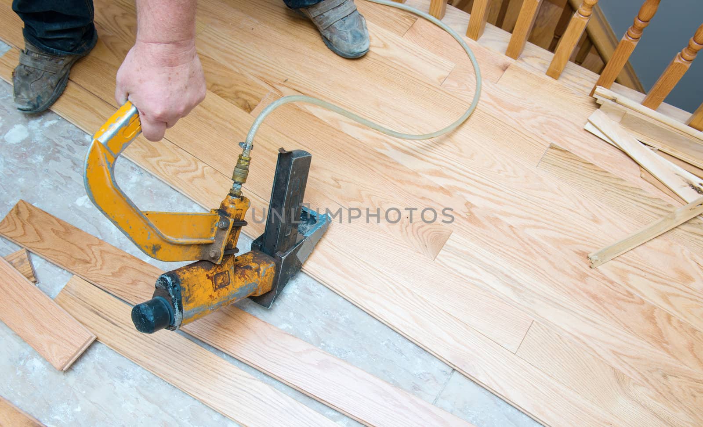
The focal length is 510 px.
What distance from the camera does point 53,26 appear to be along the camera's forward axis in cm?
155

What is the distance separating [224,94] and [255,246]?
24.2 inches

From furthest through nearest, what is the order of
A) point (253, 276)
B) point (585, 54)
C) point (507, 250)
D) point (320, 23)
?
point (585, 54) → point (320, 23) → point (507, 250) → point (253, 276)

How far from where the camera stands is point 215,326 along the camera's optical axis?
1.32m

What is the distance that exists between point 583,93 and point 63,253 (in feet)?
5.65

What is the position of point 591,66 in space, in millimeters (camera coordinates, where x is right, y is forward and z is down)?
(1152, 2424, -708)

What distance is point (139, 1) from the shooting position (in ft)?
3.26

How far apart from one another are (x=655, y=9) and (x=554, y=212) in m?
0.67

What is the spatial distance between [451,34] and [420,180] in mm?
625

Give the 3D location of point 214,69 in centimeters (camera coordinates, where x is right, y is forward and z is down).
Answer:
(-47, 172, -49)

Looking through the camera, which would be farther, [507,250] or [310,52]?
[310,52]

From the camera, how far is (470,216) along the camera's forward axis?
153 centimetres

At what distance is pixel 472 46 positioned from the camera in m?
1.83

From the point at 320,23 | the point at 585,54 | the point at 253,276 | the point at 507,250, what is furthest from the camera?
the point at 585,54

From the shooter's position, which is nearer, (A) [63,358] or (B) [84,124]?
(A) [63,358]

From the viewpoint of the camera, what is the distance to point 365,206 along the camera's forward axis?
152 cm

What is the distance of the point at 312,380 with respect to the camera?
127 cm

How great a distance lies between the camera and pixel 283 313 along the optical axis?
137cm

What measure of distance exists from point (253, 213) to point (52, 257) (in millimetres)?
555

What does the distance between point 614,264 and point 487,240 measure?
1.23 feet

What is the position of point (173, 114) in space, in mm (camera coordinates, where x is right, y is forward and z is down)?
(-354, 1005, -197)

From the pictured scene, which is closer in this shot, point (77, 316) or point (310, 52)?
point (77, 316)

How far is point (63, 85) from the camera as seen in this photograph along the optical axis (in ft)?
5.41
